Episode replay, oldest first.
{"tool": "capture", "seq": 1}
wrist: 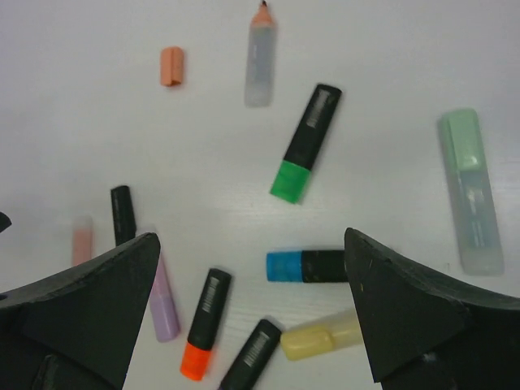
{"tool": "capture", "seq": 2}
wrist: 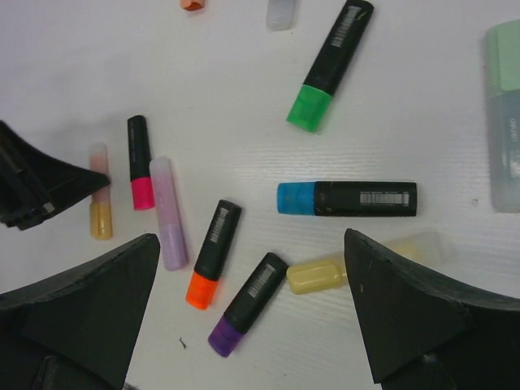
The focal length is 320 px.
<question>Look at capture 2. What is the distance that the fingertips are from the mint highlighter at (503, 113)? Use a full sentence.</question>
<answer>From the fingertips, the distance to the mint highlighter at (503, 113) comes to 17.5 cm.</answer>
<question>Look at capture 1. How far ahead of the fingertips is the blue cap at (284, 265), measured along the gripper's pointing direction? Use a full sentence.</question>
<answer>Measured along the approach axis, the fingertips are short of the blue cap at (284, 265) by 4.8 cm.</answer>
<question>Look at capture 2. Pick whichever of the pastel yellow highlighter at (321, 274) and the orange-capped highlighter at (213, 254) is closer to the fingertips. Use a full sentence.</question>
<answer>Considering the pastel yellow highlighter at (321, 274) and the orange-capped highlighter at (213, 254), the one nearest the gripper tips turns out to be the pastel yellow highlighter.</answer>
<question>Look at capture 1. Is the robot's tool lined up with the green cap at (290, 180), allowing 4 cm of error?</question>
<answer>No.</answer>
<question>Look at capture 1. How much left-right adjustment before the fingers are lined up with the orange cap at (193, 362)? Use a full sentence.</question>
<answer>Taken left-right from the claw, the orange cap at (193, 362) is located 5.9 cm left.</answer>
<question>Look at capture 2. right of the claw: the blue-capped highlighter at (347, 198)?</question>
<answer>Yes.</answer>
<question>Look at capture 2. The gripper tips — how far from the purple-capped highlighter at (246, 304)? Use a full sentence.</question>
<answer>Distance from the claw tips to the purple-capped highlighter at (246, 304) is estimated at 14.8 cm.</answer>
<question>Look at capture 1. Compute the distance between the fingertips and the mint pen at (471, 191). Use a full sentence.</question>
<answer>Measured at the fingertips, my distance to the mint pen at (471, 191) is 17.0 cm.</answer>
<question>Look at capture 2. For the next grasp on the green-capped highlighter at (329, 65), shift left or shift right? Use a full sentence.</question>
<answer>In the photo, the green-capped highlighter at (329, 65) is found to the right of the gripper.</answer>
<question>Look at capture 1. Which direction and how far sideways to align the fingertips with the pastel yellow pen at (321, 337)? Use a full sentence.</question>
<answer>With respect to the gripper tips, the lateral displacement of the pastel yellow pen at (321, 337) is 5.3 cm right.</answer>
